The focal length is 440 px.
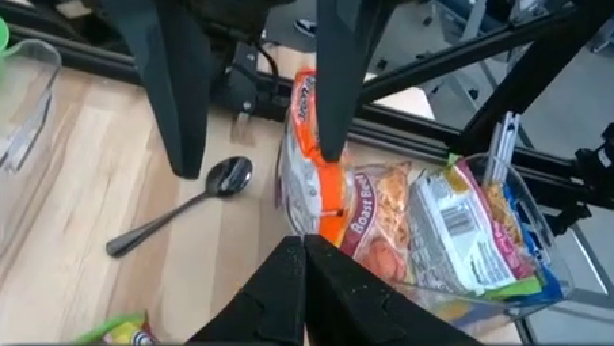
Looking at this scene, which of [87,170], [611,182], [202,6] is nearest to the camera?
[202,6]

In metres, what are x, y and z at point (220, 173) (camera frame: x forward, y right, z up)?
(0.442, -0.089, 0.000)

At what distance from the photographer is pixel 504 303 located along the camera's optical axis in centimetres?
37.9

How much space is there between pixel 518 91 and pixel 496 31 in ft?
0.288

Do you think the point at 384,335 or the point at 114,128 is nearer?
the point at 384,335

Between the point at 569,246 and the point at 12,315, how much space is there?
2.378m

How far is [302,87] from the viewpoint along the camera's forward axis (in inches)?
13.15

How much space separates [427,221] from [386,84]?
0.619 ft

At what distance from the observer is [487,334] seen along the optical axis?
44.9 cm

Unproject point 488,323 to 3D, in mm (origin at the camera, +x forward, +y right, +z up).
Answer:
(436, 173, -145)

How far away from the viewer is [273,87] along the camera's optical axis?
0.560m

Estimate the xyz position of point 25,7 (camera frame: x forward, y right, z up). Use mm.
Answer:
(498, -339, 199)

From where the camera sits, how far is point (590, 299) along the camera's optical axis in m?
1.946

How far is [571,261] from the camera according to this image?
208.4 cm

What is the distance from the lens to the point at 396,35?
2.955 m

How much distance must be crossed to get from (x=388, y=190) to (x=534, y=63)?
0.266m

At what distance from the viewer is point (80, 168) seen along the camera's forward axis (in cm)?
40.0

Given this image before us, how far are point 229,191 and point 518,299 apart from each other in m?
0.274

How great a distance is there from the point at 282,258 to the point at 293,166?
24.3 centimetres

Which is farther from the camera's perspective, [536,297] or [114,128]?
[114,128]

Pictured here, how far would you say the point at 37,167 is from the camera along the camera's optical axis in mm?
383

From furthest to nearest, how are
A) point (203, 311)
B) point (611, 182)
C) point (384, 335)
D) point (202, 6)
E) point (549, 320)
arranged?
point (549, 320) → point (611, 182) → point (203, 311) → point (202, 6) → point (384, 335)

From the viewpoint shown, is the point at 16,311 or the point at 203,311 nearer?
the point at 16,311
